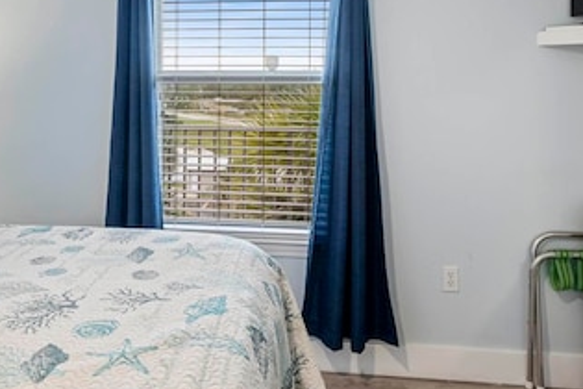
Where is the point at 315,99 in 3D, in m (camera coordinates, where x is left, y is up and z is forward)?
(-0.11, 0.47, 3.00)

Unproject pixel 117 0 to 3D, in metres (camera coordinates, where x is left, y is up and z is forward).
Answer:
(0.86, 0.95, 2.88)

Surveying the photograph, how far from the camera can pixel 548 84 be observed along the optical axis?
113 inches

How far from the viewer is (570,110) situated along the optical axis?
287 centimetres

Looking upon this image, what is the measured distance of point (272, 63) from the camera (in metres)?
3.00

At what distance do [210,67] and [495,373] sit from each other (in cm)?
200

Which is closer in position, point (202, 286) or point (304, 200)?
point (202, 286)

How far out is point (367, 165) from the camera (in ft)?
9.33

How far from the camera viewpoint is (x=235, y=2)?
2972 millimetres

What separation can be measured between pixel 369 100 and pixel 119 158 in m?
1.22

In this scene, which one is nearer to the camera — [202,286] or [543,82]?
[202,286]

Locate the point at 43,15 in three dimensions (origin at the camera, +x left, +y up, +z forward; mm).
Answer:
(1279, 919, 2967)

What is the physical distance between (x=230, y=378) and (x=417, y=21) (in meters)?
2.19

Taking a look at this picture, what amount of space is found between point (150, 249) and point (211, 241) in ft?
0.70

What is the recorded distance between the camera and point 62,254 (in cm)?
182

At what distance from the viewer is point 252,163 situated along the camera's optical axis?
3.07 m

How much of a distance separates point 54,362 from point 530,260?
2.39m

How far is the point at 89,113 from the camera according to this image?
3010 millimetres

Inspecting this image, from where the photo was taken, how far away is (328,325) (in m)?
2.90

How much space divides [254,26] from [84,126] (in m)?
1.01
